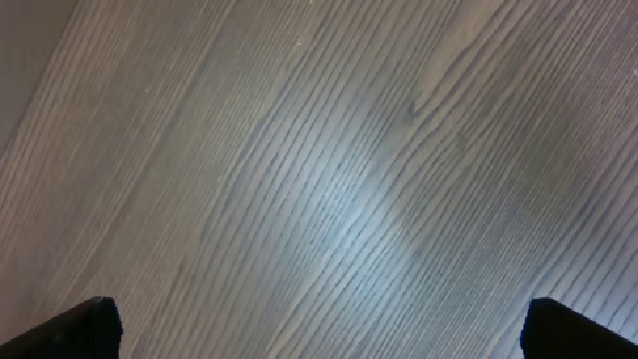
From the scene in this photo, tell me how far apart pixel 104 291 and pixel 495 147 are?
421 mm

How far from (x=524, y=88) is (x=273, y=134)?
22.9cm

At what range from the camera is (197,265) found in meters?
0.431

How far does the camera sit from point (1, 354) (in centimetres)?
6.7

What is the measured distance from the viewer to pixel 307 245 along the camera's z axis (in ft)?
1.333

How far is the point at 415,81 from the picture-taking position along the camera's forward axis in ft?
1.255

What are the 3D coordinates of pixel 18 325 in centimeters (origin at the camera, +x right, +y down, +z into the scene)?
(-34.0, 16.6, 47.9)

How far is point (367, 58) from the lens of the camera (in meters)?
0.391

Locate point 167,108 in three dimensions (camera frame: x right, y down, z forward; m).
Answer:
(-0.157, -0.074, 0.435)

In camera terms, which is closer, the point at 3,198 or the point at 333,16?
the point at 333,16

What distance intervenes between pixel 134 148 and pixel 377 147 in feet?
0.833

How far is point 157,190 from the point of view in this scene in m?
0.439

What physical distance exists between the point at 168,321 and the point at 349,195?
0.752 feet

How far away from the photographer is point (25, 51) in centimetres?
43.5

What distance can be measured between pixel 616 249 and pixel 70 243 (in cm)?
53.0

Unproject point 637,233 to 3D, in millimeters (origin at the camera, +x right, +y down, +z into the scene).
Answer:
(260, 44, 348)

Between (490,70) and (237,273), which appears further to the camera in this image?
(237,273)

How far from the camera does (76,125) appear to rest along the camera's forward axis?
458mm

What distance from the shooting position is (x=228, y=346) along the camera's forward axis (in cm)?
42.5

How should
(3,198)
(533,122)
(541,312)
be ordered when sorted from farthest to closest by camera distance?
1. (3,198)
2. (533,122)
3. (541,312)

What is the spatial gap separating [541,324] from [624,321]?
1.130 feet

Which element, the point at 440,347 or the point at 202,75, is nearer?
the point at 440,347

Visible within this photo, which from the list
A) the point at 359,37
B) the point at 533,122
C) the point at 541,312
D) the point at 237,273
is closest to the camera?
the point at 541,312
